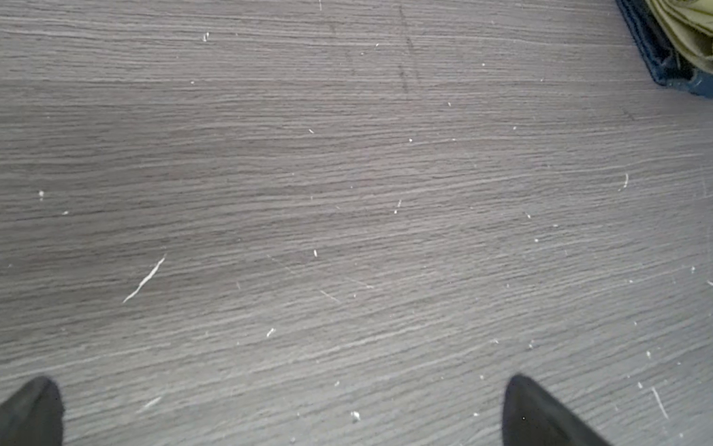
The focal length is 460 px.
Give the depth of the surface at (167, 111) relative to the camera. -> 21.2 centimetres
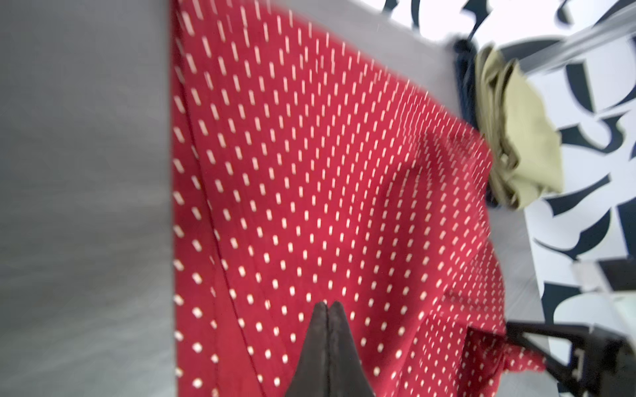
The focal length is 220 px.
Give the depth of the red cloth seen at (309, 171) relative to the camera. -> 17.1 centimetres
